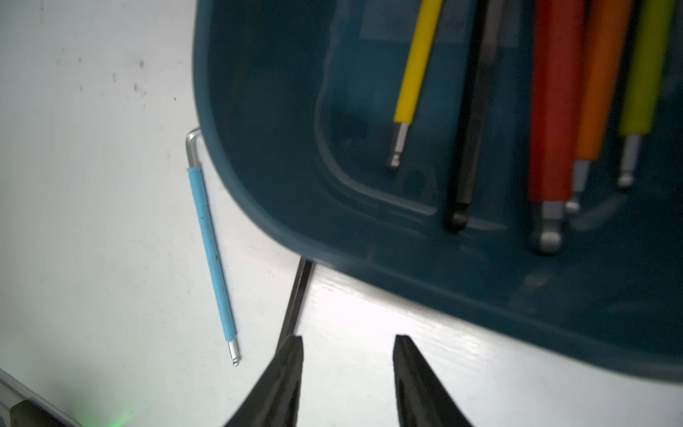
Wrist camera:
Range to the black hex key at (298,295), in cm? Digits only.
14
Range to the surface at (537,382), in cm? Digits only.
11
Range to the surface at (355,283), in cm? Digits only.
14
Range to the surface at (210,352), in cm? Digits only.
17
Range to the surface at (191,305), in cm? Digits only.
17
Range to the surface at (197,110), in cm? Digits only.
7
